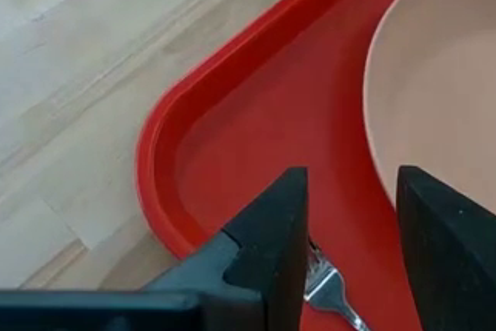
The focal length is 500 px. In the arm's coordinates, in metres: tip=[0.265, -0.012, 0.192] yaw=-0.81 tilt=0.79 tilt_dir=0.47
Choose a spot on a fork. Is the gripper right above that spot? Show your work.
Fork: at (325, 297)
Spot straight below the gripper: (236, 268)
Offset right in the picture ≈ 0.053 m
Offset up in the picture ≈ -0.016 m
Picture right, in the arm's axes = (cos(yaw), sin(yaw)) = (cos(-0.81), sin(-0.81)) = (0.689, -0.724)
Picture up, in the arm's axes = (-sin(yaw), cos(yaw)) = (0.724, 0.689)
Move = offset right * picture right + offset up * picture up = 0.053 * (0.689, -0.724) + (-0.016) * (0.724, 0.689) = (0.025, -0.049) m
New position = tip + move = (0.265, -0.012) + (0.025, -0.049) = (0.290, -0.061) m
Length of the move = sqrt(0.025^2 + (-0.049)^2) = 0.055 m
Lined up (within 0.02 m)? 0.055 >= 0.02, so no
